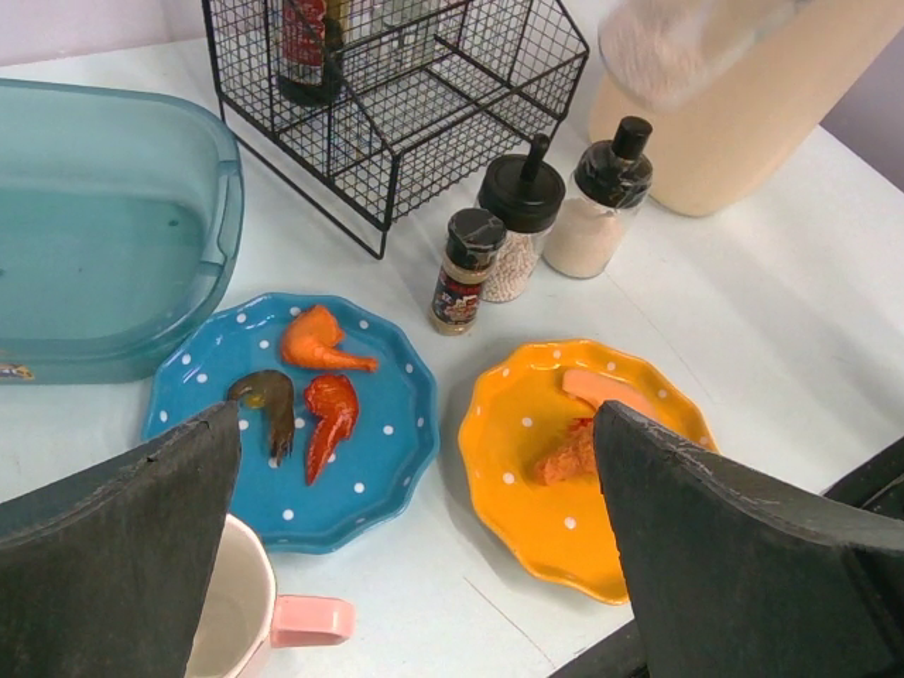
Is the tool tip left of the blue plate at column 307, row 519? no
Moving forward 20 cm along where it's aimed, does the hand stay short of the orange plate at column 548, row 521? no
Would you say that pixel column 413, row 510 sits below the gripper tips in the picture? Yes.
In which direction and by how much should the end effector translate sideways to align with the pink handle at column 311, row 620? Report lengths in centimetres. Just about 4.9 cm to the left.
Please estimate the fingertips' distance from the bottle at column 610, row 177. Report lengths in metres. Roughly 0.379 m.
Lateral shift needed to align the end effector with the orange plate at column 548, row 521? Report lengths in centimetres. Roughly 8.7 cm to the right.
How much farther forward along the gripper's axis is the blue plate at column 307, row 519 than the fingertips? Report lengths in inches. 3.2 in in the pointing direction.
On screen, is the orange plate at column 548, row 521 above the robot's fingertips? No.
